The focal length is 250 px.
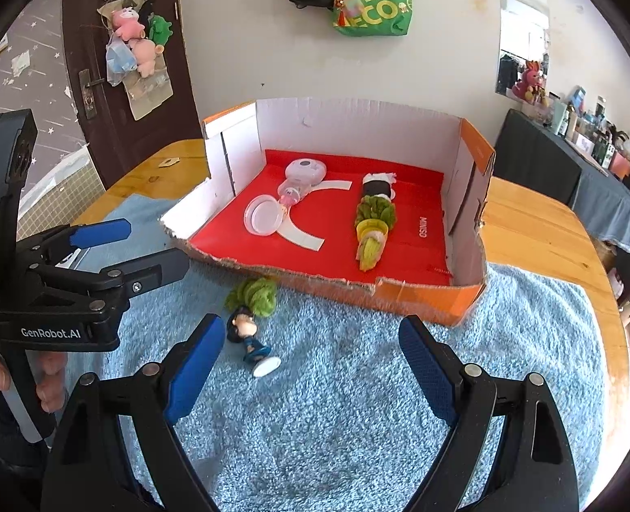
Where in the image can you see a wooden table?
[547, 235]

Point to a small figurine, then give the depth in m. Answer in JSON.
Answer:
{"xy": [251, 340], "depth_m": 0.164}

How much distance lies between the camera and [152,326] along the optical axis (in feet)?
0.604

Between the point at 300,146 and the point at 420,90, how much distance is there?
103.2 centimetres

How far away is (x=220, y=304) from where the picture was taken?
200mm

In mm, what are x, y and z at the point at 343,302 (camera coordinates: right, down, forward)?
(22, 37, 194)

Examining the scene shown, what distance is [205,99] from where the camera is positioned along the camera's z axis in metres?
1.282

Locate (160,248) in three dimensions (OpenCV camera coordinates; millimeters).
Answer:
(-181, -8, 254)

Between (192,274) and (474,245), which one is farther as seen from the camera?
(192,274)

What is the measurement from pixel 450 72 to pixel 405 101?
0.294m

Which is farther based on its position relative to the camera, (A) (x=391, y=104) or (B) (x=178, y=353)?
(A) (x=391, y=104)

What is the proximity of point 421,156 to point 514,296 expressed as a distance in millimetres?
199

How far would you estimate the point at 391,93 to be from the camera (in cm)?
100.2

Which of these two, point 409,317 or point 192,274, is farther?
point 192,274

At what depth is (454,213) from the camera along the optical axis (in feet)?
0.772

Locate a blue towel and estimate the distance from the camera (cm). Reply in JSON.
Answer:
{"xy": [352, 397], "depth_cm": 14.5}

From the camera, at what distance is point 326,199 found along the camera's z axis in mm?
294

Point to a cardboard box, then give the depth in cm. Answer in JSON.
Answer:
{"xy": [393, 295], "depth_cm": 15.0}

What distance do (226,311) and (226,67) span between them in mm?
1523

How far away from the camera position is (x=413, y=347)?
9.5 centimetres

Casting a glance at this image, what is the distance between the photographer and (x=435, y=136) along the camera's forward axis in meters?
0.253

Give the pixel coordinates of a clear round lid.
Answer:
(263,220)
